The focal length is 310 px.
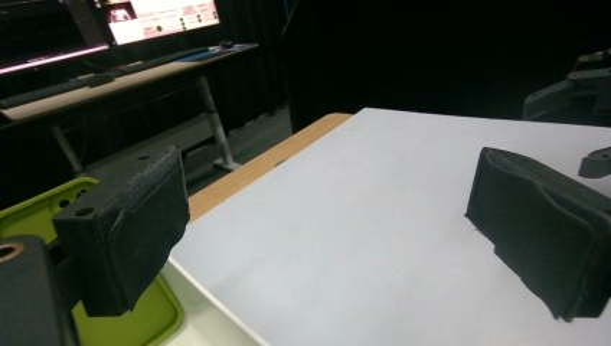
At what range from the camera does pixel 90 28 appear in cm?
136.4

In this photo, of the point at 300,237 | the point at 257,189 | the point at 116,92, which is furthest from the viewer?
the point at 116,92

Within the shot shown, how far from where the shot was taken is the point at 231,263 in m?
0.350

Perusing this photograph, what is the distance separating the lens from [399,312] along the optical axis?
26.5 centimetres

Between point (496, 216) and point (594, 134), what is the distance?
20.03 inches

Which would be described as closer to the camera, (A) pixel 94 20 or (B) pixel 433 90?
(B) pixel 433 90

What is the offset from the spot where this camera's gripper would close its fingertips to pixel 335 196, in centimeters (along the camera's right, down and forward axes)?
(3.1, 3.0, 31.4)

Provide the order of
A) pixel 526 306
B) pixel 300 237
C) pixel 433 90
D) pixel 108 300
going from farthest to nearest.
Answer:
pixel 433 90
pixel 300 237
pixel 526 306
pixel 108 300

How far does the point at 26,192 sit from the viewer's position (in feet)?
5.345

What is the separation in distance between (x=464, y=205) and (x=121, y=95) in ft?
3.479

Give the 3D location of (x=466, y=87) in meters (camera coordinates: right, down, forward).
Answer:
(0.542, -0.290, 1.049)

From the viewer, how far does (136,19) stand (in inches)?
58.30

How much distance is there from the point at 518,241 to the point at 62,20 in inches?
68.55

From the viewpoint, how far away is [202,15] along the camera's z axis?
1.686 meters

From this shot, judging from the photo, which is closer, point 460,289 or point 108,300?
point 108,300

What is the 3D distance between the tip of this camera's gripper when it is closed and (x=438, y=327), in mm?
206

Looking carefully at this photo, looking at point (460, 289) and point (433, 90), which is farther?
point (433, 90)

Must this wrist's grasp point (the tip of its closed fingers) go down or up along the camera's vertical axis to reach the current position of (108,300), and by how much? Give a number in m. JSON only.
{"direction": "down", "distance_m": 0.025}

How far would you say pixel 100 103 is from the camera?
3.192ft

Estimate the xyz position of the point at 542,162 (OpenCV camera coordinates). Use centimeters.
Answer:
(31.3, -1.5, 40.9)

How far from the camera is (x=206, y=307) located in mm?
205

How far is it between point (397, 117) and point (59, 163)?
1893mm

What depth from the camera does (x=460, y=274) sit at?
0.287m

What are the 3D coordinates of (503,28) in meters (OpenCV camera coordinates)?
(0.571, -0.418, 0.893)

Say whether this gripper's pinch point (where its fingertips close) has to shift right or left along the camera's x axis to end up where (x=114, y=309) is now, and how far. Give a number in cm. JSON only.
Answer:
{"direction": "left", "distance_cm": 5.0}

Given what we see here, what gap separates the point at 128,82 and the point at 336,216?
1.088 m

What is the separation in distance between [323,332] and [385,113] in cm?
48.6
